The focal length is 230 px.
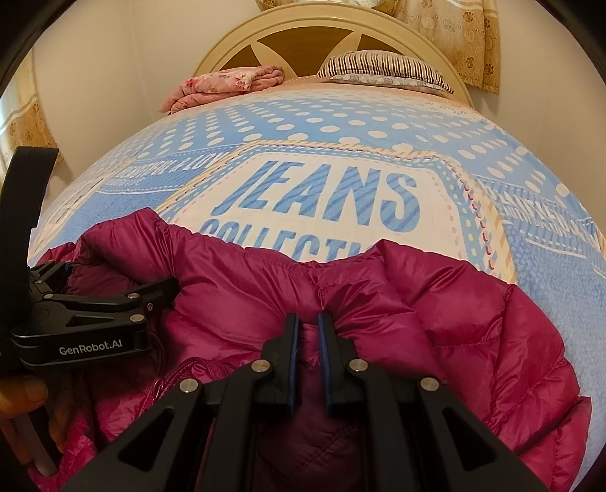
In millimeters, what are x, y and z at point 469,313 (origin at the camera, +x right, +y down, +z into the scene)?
(77, 24, 87)

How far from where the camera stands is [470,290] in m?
0.09

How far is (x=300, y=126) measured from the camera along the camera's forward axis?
1.134 ft

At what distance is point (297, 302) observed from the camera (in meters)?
0.12

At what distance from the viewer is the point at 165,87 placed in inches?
48.04

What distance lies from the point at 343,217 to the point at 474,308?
0.379ft

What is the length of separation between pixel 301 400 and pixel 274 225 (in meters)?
0.13

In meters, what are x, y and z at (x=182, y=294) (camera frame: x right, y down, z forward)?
(-0.079, 0.022, 0.136)

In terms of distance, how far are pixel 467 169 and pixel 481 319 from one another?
0.786ft

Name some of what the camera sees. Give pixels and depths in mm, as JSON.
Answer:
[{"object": "blue polka-dot bedsheet", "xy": [379, 125], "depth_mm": 336}]

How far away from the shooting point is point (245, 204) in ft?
0.65

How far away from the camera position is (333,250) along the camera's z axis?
0.16m

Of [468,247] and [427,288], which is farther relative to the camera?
[468,247]

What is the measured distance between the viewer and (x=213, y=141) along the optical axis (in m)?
0.35

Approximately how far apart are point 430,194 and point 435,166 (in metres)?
0.07

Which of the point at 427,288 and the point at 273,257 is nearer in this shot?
the point at 427,288

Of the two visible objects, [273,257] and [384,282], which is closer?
[384,282]

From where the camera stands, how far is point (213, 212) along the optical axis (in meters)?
0.20
